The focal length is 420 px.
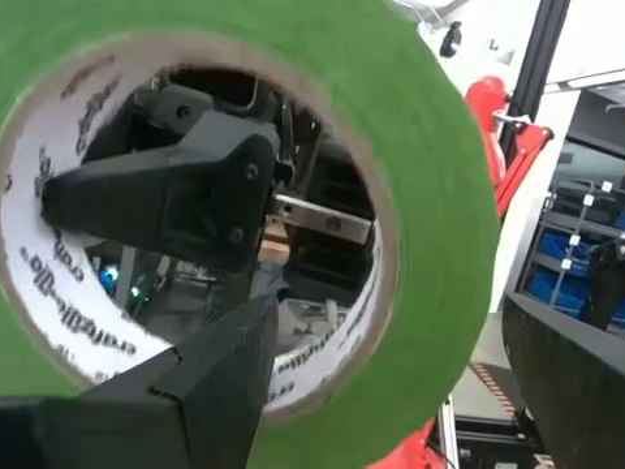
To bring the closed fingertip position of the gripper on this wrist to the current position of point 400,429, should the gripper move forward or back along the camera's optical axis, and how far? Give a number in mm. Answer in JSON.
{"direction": "back", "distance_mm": 19}

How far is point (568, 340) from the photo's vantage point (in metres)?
0.074

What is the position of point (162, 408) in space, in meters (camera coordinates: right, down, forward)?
(-0.019, 0.022, 0.056)

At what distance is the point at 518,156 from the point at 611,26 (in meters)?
3.267

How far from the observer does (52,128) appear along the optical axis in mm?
94

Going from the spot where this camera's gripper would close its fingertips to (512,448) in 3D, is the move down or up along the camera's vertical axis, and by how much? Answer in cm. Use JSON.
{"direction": "down", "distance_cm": 37.5}

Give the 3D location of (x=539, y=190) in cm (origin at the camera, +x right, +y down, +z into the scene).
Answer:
(263.9, -50.8, 464.8)

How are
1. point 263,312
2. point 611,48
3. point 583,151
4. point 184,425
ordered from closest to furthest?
point 184,425
point 263,312
point 611,48
point 583,151

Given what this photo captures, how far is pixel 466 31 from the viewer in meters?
4.541

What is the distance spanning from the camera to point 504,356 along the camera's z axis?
3.471 metres

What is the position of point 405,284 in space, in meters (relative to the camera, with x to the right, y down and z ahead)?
(0.018, 0.010, 0.080)

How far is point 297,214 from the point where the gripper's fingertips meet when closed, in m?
0.077

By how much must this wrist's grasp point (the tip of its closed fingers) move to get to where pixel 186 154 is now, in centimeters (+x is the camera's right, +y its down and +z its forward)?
(-6.2, -4.6, 3.5)

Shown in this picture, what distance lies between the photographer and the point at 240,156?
0.158 m

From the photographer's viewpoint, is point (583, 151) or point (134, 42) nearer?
point (134, 42)

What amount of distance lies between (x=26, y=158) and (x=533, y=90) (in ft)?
2.069

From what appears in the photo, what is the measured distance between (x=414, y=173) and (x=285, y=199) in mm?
103

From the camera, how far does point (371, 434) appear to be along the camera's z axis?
0.296ft

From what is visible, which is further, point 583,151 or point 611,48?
point 583,151

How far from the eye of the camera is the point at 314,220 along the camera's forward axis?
0.570 feet

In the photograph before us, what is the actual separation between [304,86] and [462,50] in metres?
5.252

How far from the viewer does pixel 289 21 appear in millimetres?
71

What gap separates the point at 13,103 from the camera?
0.083 m

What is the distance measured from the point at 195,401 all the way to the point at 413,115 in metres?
0.058

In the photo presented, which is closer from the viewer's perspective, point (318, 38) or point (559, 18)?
point (318, 38)

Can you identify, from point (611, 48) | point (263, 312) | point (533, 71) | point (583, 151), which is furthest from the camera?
point (583, 151)
